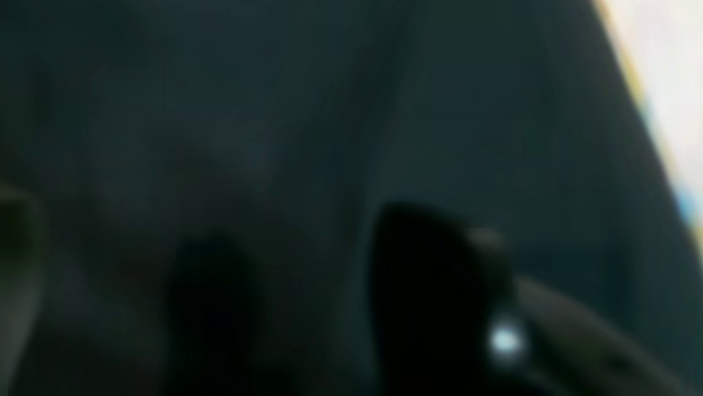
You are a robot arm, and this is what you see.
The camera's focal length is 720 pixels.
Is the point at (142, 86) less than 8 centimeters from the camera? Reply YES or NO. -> NO
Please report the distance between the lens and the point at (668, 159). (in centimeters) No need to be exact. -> 21 centimeters or so.
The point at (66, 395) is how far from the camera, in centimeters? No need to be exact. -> Approximately 19 centimeters.
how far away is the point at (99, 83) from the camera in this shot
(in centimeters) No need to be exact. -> 19 centimeters.
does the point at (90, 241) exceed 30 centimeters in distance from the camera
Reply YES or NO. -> NO
